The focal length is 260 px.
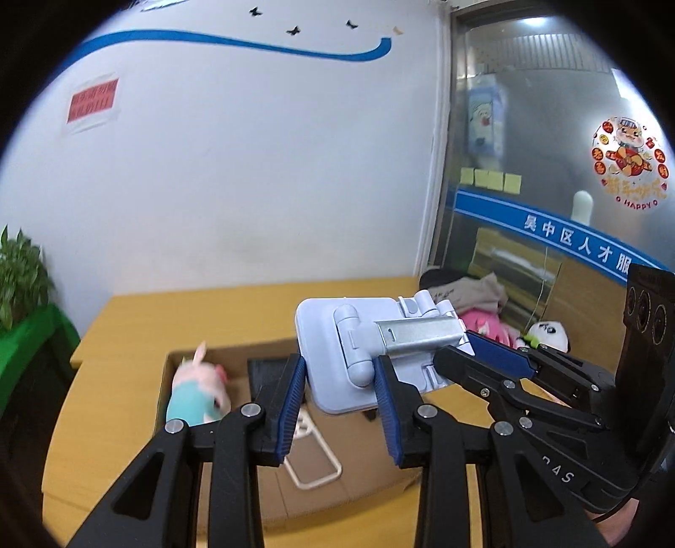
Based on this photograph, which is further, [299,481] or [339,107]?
[339,107]

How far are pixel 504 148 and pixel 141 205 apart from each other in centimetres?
130.1

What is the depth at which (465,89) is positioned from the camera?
0.778 meters

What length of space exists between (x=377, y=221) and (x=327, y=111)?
456 millimetres

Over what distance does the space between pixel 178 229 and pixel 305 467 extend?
2.514ft

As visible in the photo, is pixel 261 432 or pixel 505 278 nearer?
pixel 261 432

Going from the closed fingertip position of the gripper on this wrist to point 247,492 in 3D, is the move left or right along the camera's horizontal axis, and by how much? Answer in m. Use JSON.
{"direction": "left", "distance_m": 0.021}

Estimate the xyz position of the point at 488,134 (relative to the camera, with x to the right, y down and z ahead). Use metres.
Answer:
(0.599, -0.634, 0.777)

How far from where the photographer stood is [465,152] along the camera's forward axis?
90.7 cm

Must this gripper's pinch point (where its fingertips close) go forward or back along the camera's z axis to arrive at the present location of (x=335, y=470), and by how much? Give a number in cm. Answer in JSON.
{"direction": "forward", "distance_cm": 19.3}

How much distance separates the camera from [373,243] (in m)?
0.996

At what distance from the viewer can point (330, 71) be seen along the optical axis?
0.640 meters

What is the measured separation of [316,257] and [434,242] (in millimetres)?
534

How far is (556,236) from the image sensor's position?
60.4 cm

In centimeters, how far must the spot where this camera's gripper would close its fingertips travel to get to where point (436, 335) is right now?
5.4

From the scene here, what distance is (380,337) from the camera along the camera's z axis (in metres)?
0.121

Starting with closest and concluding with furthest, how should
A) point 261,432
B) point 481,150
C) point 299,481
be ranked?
point 261,432 → point 299,481 → point 481,150

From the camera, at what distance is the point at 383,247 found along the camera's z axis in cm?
102.3

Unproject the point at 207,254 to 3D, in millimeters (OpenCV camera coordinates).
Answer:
(-444, -123, 781)

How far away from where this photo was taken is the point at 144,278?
71.6 centimetres

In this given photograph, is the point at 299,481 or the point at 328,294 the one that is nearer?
the point at 299,481

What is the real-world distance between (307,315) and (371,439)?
357 mm

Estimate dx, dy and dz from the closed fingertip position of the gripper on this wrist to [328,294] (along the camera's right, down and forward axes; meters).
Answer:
(-0.041, -0.025, 0.761)

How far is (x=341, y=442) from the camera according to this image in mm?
375

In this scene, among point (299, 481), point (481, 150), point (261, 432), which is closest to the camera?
point (261, 432)

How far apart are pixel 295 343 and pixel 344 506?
33.2cm

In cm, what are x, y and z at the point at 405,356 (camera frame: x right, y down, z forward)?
(3.3, 3.4, 12.8)
